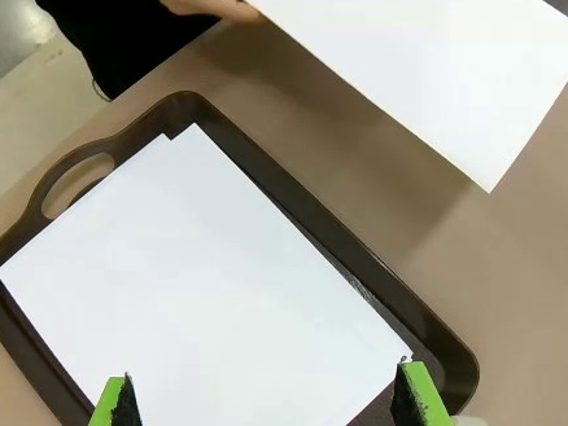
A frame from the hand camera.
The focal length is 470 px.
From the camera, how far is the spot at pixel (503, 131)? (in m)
0.295
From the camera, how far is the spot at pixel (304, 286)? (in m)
0.404
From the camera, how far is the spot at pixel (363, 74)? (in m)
0.322
